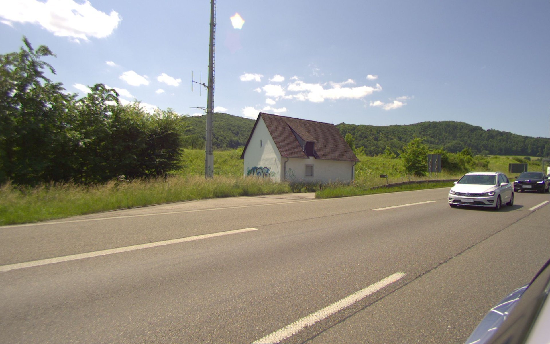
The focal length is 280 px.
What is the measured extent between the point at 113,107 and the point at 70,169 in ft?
14.4

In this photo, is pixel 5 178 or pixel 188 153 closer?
pixel 5 178

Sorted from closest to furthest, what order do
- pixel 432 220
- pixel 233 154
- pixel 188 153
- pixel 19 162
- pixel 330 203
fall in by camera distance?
pixel 432 220 → pixel 330 203 → pixel 19 162 → pixel 188 153 → pixel 233 154

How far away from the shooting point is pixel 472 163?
55.9 metres

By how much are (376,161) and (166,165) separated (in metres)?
31.5

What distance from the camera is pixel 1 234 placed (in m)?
6.79

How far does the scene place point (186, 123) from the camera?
23183 mm

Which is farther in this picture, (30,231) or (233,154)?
(233,154)

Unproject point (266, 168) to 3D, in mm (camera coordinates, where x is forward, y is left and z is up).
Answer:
(26977, 448, 48)

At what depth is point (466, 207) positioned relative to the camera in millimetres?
12043

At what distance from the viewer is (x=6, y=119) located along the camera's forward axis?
15.1 m

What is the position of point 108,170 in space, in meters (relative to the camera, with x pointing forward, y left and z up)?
(19.17, 10.95, -0.12)

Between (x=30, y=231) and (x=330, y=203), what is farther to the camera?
(x=330, y=203)

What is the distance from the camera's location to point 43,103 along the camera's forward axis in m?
16.6

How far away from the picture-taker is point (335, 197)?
16.9 meters

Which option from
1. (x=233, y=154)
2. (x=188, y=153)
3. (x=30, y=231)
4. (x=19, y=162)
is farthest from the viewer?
(x=233, y=154)

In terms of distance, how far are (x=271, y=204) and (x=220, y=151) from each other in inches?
1018

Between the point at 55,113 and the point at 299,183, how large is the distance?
59.1 feet

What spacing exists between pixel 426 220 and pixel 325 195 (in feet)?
28.5

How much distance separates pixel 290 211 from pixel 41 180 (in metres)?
14.0

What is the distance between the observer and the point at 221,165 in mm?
33697

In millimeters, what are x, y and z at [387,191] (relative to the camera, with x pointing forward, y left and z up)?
(21274, -8709, -1663)

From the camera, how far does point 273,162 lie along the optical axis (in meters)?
25.9
